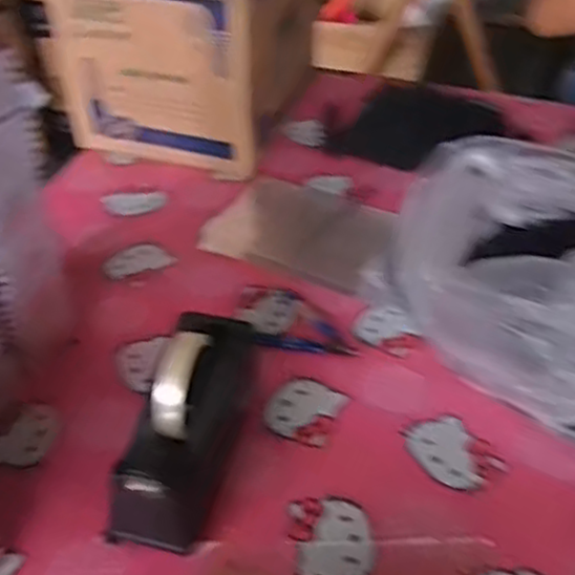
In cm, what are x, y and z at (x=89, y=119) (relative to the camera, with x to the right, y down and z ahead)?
(-30.0, -25.6, 114.7)

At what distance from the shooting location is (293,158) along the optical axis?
1126 mm

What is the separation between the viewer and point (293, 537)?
675mm

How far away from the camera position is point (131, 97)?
1136mm

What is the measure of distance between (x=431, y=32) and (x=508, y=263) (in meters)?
2.053

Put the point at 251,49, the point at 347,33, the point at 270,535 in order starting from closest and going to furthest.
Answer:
the point at 270,535 → the point at 251,49 → the point at 347,33

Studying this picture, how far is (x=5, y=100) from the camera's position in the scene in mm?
665

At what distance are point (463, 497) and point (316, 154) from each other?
585 millimetres

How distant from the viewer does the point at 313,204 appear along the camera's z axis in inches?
42.27

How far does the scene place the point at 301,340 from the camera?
855 millimetres

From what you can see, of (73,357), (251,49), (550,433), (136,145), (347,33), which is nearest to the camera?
(550,433)

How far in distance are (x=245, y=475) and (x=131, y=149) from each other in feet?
2.019

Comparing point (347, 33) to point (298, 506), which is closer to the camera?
point (298, 506)

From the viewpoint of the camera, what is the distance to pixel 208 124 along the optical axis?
3.569ft

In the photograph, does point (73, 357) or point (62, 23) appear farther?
point (62, 23)

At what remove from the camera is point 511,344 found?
729 mm

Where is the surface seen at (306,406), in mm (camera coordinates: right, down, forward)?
(19, 121, 783)

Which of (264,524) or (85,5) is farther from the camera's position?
(85,5)

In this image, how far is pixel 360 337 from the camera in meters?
0.870

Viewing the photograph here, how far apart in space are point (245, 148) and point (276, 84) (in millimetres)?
130

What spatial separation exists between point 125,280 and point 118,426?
26.0cm

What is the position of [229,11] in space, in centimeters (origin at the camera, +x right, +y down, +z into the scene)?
(-7.3, -34.6, 95.1)

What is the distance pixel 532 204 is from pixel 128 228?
526 millimetres
